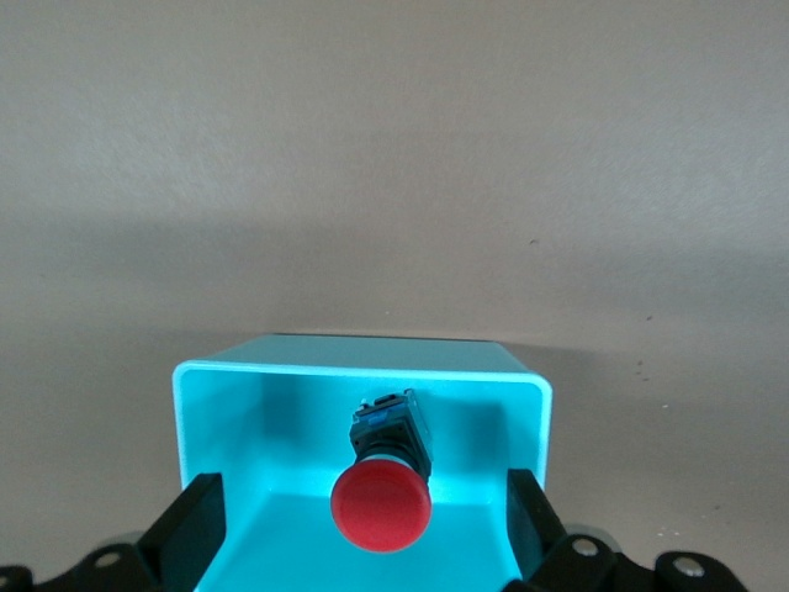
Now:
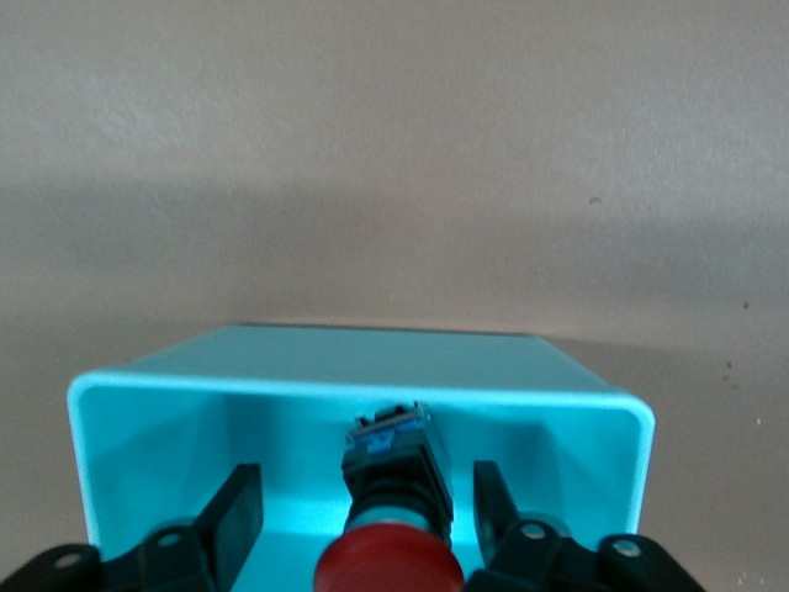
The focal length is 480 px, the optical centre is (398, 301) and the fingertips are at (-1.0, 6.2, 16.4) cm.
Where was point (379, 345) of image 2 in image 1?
[376, 347]
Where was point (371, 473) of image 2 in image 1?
[370, 438]
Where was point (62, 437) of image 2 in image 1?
[139, 420]
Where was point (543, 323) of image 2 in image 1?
[499, 332]
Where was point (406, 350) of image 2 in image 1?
[395, 350]
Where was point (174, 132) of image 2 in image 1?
[219, 181]
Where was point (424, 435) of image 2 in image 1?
[408, 410]
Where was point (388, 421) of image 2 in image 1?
[384, 404]
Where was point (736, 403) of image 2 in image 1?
[647, 392]
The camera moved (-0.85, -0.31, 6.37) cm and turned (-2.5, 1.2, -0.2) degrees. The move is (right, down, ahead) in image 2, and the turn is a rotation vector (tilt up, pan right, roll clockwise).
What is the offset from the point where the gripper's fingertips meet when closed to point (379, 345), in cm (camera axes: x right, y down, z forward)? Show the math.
Same point in image 1: (376, 347)
Lens distortion: small
With the camera's turn undone = (376, 347) rotated by (2.5, -1.2, 0.2) degrees = (366, 326)
Parallax in y = 326 − 345 = -19 px
Pixels from centre = 326 − 301 = 25 px
Depth = (focal length × move down − pixels from centre × move ahead) / parallax = (480 × (-0.31) − 25 × 6.37) / (-19) = (-148.8 − 159.25) / (-19) = -308.05 / (-19) = 16.2 cm
Right of the camera = (x − centre x) × depth / focal length = (379 − 398) × 16.2 / 480 = -0.6 cm
Down from the camera = (y − centre y) × depth / focal length = (345 − 301) × 16.2 / 480 = 1.5 cm
From the fingertips = (right, down, depth) − fingertips = (-0.6, 1.5, 16.2) − (-1.0, 6.2, 16.4) = (0.4, -4.7, -0.2) cm
Is that point where the fingertips would close? no
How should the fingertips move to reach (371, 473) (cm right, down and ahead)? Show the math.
Same point in image 1: (370, 438)
Lens distortion: small
With the camera's turn undone = (370, 438) rotated by (2.5, -1.2, 0.2) degrees = (360, 416)
Parallax in y = 416 − 473 = -57 px
Pixels from centre = 416 − 301 = 115 px
Depth = (focal length × move down − pixels from centre × move ahead) / parallax = (480 × (-0.31) − 115 × 6.37) / (-57) = (-148.8 − 732.55) / (-57) = -881.35 / (-57) = 15.5 cm
Right of the camera = (x − centre x) × depth / focal length = (371 − 398) × 15.5 / 480 = -0.9 cm
Down from the camera = (y − centre y) × depth / focal length = (473 − 301) × 15.5 / 480 = 5.6 cm
From the fingertips = (right, down, depth) − fingertips = (-0.9, 5.6, 15.5) − (-1.0, 6.2, 16.4) = (0.1, -0.6, -0.9) cm
Is that point where the fingertips would close? yes
